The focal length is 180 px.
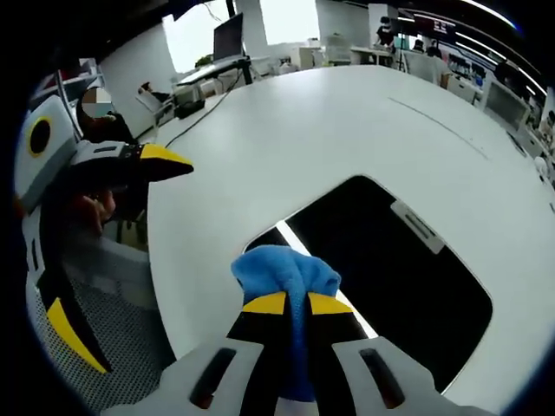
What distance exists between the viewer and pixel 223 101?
477 mm

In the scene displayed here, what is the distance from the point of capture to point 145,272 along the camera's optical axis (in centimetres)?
16.2

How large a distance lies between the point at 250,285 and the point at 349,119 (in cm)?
31.2

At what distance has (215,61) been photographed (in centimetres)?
68.5

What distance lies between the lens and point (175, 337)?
0.388 ft

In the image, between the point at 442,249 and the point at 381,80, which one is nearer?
the point at 442,249

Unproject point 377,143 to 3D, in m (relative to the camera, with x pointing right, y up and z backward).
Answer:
(0.135, 0.103, -0.238)

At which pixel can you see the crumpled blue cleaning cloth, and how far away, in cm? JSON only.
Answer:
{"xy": [286, 270], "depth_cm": 11.8}

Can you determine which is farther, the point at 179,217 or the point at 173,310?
the point at 179,217

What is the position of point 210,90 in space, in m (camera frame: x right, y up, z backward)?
(-1.337, 2.090, -2.444)

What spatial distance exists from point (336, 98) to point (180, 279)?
0.455 metres

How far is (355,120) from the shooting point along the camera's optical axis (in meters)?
0.284

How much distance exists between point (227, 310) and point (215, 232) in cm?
8.4

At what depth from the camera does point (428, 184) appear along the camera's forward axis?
0.181 metres

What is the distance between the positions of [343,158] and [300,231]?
0.404 ft

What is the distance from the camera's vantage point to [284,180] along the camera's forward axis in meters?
0.215

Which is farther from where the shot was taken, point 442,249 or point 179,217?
point 179,217

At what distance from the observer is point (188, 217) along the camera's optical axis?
20.4 cm

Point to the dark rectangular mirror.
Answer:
(386, 277)
